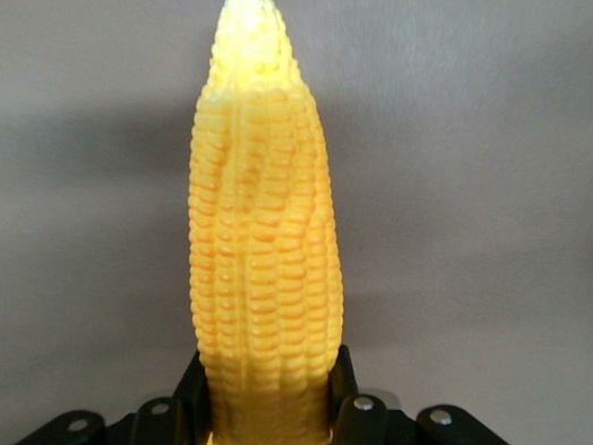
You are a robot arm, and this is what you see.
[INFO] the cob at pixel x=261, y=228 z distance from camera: 12.5 cm.
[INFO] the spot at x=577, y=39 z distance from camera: 15.5 cm.
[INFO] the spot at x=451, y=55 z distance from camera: 15.6 cm.
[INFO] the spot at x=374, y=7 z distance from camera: 15.0 cm.
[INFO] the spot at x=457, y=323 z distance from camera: 18.7 cm.
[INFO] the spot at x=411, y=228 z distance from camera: 17.4 cm.
